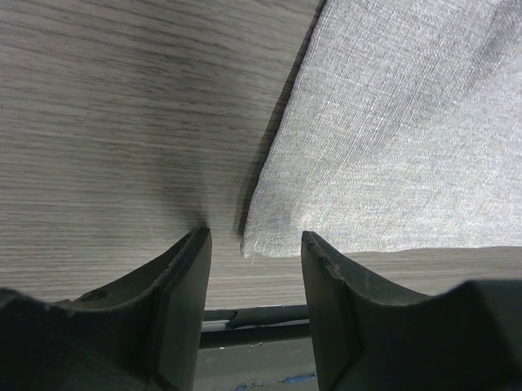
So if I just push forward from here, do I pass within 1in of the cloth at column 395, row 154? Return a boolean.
False

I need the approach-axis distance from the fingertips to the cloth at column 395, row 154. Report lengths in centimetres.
3.2

